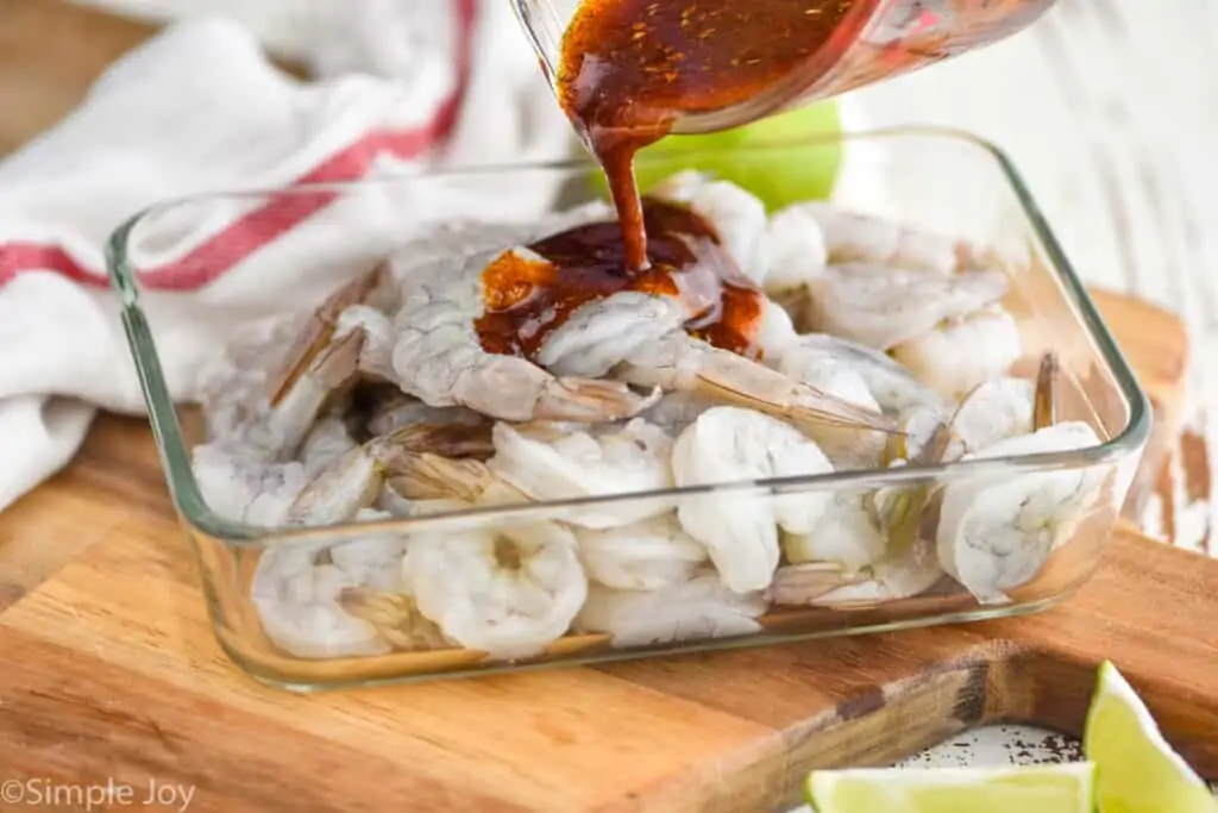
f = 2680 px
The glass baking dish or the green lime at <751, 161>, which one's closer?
glass baking dish

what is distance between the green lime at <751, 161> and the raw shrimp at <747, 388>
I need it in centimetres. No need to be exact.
12

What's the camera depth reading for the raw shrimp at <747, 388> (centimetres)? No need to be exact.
51

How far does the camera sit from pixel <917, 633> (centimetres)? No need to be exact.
52

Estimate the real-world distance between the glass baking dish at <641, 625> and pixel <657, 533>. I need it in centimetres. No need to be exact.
2

